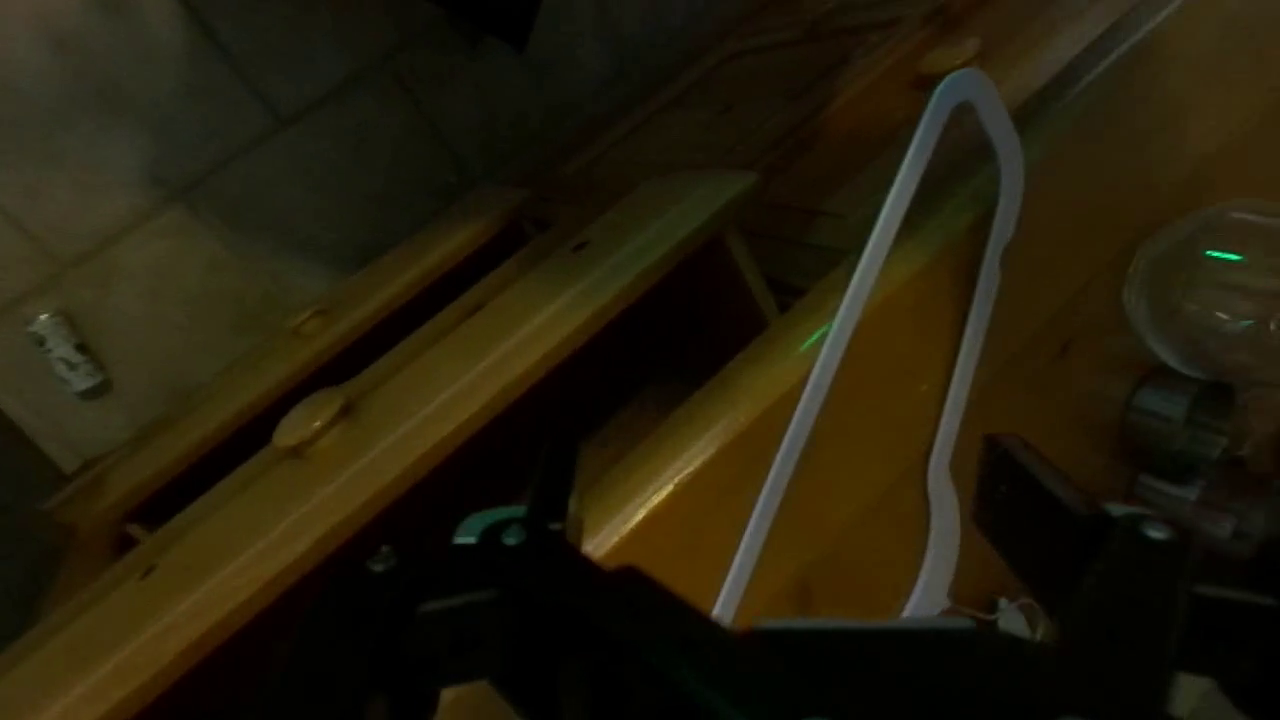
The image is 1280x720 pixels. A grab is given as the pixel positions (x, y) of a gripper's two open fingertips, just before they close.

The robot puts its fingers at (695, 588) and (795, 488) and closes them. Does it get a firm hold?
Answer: No

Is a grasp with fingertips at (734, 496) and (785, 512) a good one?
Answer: Yes

